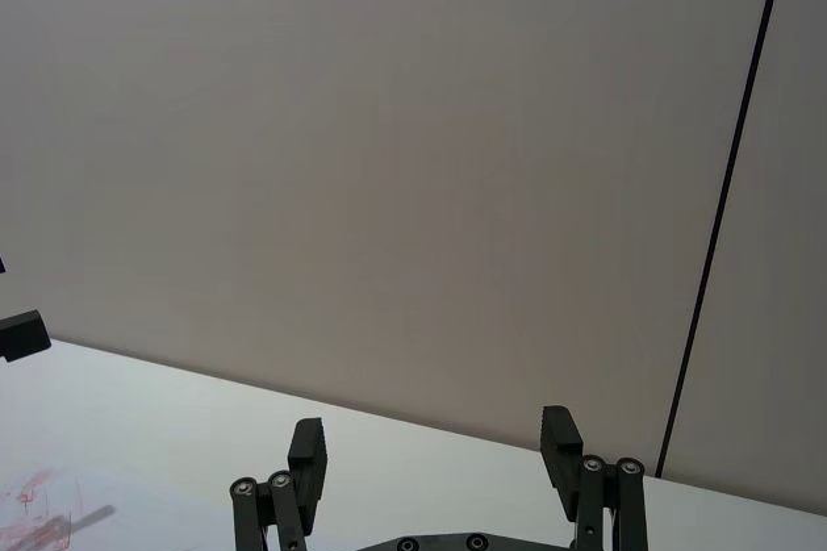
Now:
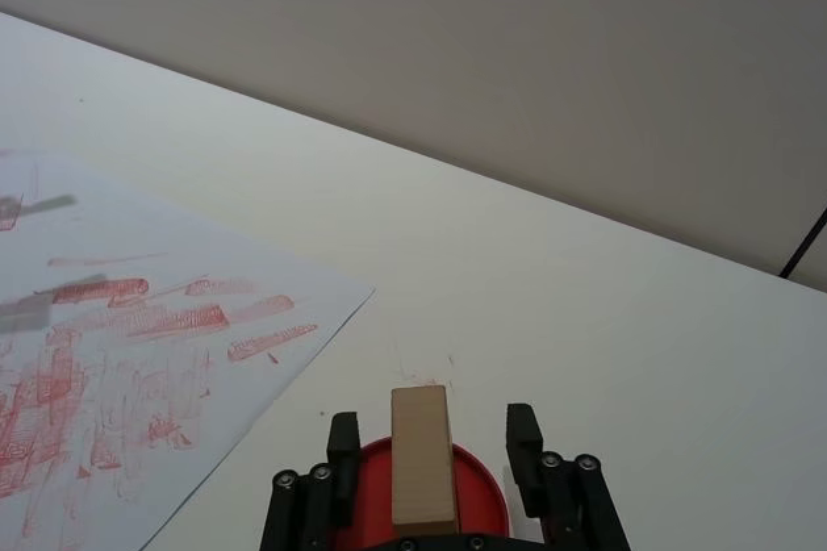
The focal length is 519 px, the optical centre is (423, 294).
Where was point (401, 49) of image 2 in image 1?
[355, 343]
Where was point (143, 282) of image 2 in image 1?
out of view
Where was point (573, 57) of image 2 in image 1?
[479, 343]
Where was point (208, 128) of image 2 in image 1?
[208, 420]
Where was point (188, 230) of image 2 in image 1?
[213, 522]
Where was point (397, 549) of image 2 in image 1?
on the gripper
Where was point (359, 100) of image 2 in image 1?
[325, 379]
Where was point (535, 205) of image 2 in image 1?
[472, 450]
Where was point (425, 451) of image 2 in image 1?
out of view
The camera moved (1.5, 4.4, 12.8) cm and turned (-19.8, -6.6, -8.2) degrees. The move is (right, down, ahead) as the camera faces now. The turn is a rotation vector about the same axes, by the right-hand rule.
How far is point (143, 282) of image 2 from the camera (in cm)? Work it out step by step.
In image 1: out of view, so can't triangulate
Depth ≈ 26.0 cm
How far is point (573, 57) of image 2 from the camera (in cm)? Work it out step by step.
In image 1: (479, 343)
Lens distortion: small
Corrected for the turn = (479, 343) rotated by (19.8, 6.6, 8.2) degrees = (548, 173)
Shift in y = 173 - 57 = 116 px
Pixels from centre = 173 - 294 = -121 px
Depth = (focal length * move down - pixels from centre * move ahead) / shift = (519 * 4.4 - (-121) * 12.8) / 116 = (2283.6 - (-1548.8)) / 116 = 3832.4 / 116 = 33.0 cm
